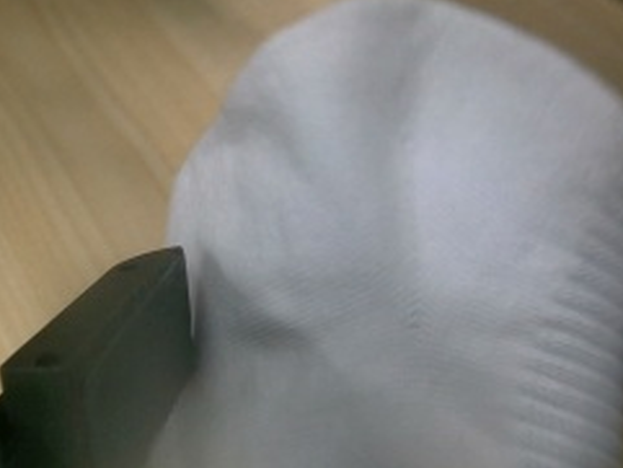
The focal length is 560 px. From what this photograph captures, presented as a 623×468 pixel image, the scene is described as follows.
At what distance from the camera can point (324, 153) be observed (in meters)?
0.109

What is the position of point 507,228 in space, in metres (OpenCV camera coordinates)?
(0.033, -0.001, 0.092)

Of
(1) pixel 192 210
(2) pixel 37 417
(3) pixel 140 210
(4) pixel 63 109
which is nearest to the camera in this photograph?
(2) pixel 37 417

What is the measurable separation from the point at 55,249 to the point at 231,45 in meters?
0.073

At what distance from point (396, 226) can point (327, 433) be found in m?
0.037

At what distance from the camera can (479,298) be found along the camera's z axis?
0.089 meters

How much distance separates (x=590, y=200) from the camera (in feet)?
0.295

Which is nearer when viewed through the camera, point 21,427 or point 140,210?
point 21,427

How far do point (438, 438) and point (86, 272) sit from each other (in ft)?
0.337

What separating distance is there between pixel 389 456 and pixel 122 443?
0.127 ft

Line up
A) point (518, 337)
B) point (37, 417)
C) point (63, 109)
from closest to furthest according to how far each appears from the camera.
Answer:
point (37, 417), point (518, 337), point (63, 109)

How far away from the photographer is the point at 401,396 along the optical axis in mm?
88

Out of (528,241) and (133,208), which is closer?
(528,241)

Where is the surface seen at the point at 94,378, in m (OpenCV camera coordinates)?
(-0.024, 0.016, 0.065)

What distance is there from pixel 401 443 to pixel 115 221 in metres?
0.100

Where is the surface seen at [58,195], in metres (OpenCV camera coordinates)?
(-0.069, -0.011, 0.160)

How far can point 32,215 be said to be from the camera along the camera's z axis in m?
0.160

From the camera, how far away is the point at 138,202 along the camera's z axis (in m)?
0.152

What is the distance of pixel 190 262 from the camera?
0.118 m

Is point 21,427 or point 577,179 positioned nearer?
point 21,427

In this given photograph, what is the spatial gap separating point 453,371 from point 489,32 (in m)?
0.070

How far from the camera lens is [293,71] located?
0.122 metres

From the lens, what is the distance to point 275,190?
11.2 centimetres
